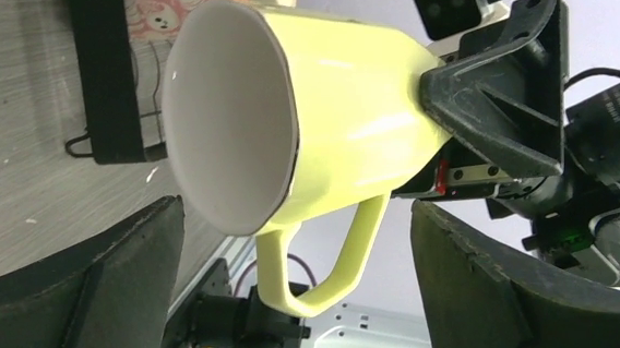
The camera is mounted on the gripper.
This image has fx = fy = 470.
Q1. For my lab report, what is the width of the cup at column 301, row 133? Round it. Spell it out.
A1. four inches

Q2. Quick one: depth of the cup at column 301, row 133? Round it. Spell it out.
A2. five inches

